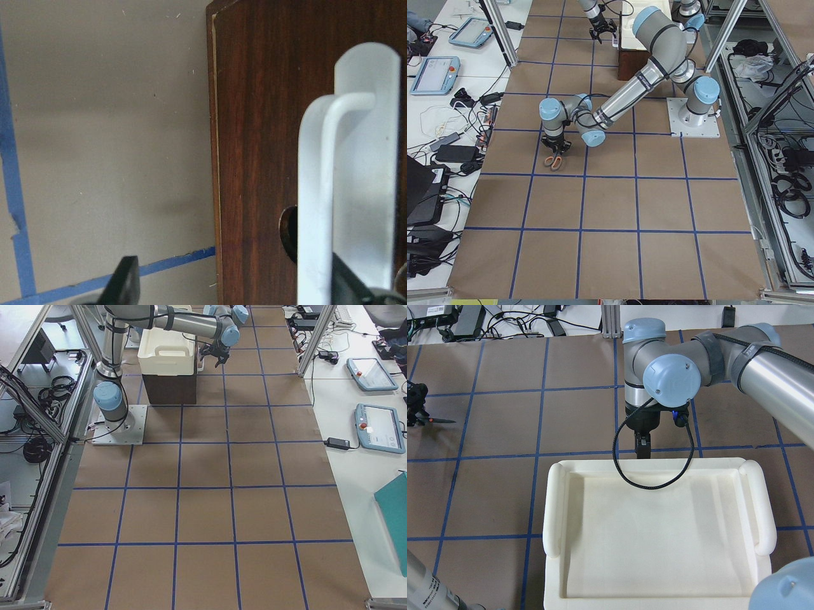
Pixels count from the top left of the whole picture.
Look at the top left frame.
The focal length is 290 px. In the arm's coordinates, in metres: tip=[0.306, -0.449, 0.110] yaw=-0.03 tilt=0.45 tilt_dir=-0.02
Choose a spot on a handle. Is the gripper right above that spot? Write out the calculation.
Handle: at (330, 190)
Spot straight below the gripper: (162, 208)
Gap right in the image ≈ 0.019 m
Gap up in the image ≈ 0.047 m
Image right, in the arm's axes = (cos(yaw), sin(yaw)) = (cos(-0.03), sin(-0.03)) = (1.000, -0.030)
Image up, in the arm's axes = (-sin(yaw), cos(yaw)) = (0.030, 1.000)
Move = gap right * image right + gap up * image up = 0.019 * (1.000, -0.030) + 0.047 * (0.030, 1.000) = (0.020, 0.046) m
New position = tip + move = (0.306, -0.449) + (0.020, 0.046) = (0.326, -0.403) m
Length of the move = sqrt(0.020^2 + 0.046^2) = 0.050 m
Lined up (within 0.02 m)? 0.050 >= 0.02, so no
